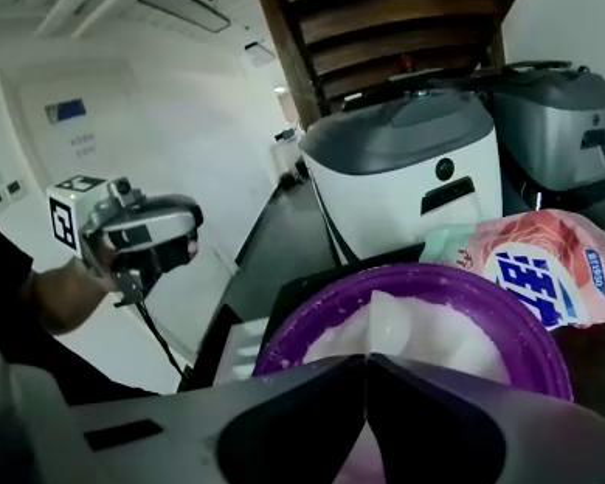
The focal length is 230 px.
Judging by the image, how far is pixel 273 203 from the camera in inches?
150.94

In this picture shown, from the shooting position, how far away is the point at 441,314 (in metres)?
0.140

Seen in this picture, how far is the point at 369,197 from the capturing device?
508 mm

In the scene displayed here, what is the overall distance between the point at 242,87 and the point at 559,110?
4.278 meters

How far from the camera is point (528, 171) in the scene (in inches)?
22.84

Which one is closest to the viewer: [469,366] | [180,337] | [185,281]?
[469,366]

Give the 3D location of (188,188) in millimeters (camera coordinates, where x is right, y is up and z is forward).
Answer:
(-1093, 495, 2204)

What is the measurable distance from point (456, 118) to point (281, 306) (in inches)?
21.45

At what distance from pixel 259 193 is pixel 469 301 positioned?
11.927 feet

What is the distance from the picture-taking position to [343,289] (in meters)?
0.168

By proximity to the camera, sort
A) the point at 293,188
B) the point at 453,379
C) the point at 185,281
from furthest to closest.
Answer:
the point at 293,188, the point at 185,281, the point at 453,379

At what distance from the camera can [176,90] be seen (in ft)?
7.100

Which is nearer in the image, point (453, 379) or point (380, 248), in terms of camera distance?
point (453, 379)

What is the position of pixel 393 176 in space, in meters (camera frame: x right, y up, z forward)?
(0.190, 0.144, 0.465)

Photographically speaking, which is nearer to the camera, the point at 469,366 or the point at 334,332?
the point at 469,366

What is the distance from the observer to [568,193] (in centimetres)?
50.0

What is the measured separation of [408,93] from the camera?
436 millimetres

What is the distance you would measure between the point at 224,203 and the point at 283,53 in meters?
1.766

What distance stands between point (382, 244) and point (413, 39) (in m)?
1.460

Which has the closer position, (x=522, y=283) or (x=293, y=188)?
(x=522, y=283)

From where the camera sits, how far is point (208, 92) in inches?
107.22

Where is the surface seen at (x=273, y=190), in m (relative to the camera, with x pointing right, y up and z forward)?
(-0.511, 0.893, 4.101)

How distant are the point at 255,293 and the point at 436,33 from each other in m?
2.408
